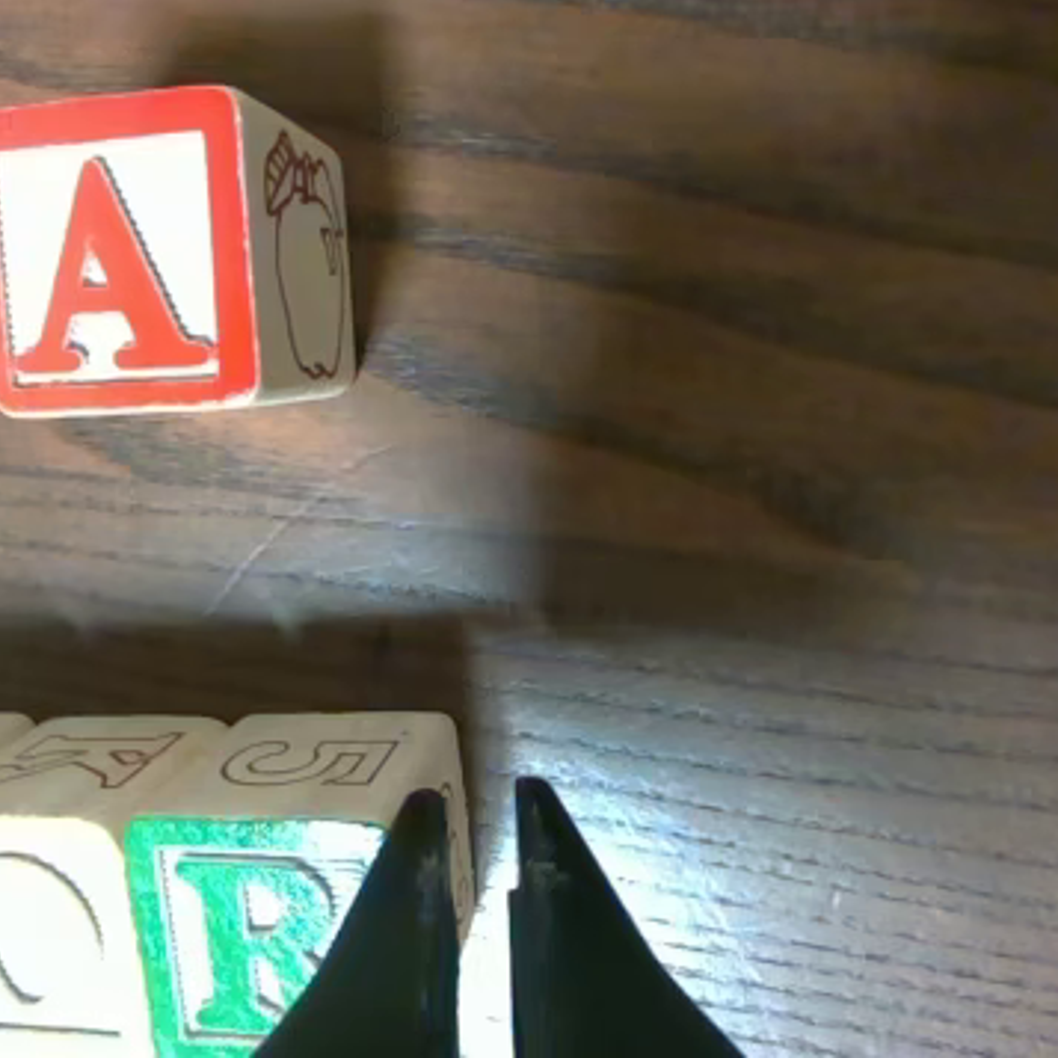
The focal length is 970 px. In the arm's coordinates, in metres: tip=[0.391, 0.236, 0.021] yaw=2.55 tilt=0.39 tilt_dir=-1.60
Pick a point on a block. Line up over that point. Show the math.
Block: at (155, 197)
Spot straight below the gripper: (499, 772)
Gap right in the image ≈ -0.027 m
Gap up in the image ≈ 0.064 m
Image right, in the arm's axes = (cos(yaw), sin(yaw)) = (cos(2.55), sin(2.55)) = (-0.830, 0.558)
Image up, in the arm's axes = (-sin(yaw), cos(yaw)) = (-0.558, -0.830)
Move = gap right × image right + gap up × image up = -0.027 × (-0.830, 0.558) + 0.064 × (-0.558, -0.830) = (-0.013, -0.068) m
Goal = tip + move = (0.391, 0.236) + (-0.013, -0.068) = (0.378, 0.168) m
Distance to move = √((-0.013)² + (-0.068)²) = 0.069 m
Lined up to begin with (within 0.02 m)? 0.069 ≥ 0.02, so no
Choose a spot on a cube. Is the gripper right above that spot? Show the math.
Cube: at (25, 985)
Spot straight below the gripper: (499, 772)
Gap right in the image ≈ -0.048 m
Gap up in the image ≈ -0.019 m
Image right, in the arm's axes = (cos(yaw), sin(yaw)) = (cos(2.55), sin(2.55)) = (-0.830, 0.558)
Image up, in the arm's axes = (-sin(yaw), cos(yaw)) = (-0.558, -0.830)
Move = gap right × image right + gap up × image up = -0.048 × (-0.830, 0.558) + (-0.019) × (-0.558, -0.830) = (0.050, -0.011) m
Goal = tip + move = (0.391, 0.236) + (0.050, -0.011) = (0.441, 0.225) m
Distance to move = √(0.050² + (-0.011)²) = 0.051 m
Lined up (within 0.02 m)? 0.051 ≥ 0.02, so no
